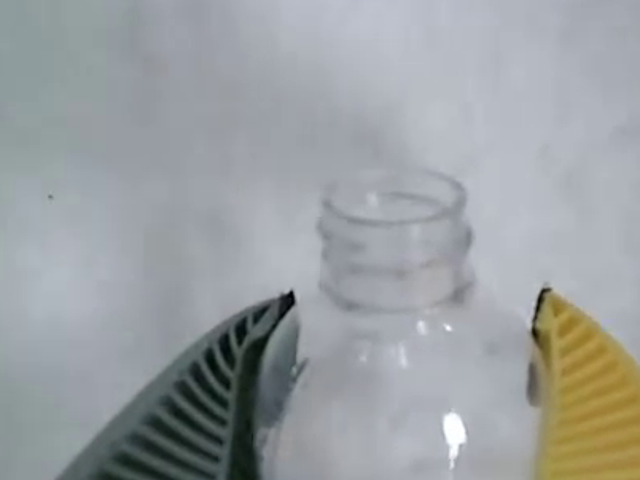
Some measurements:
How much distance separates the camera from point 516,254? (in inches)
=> About 6.0 in.
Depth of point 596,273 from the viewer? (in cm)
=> About 15.0 cm.
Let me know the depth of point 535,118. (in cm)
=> About 14.4 cm.
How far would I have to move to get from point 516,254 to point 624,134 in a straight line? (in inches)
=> About 1.3 in.
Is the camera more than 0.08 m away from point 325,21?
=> Yes.
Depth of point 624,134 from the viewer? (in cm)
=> About 14.2 cm.
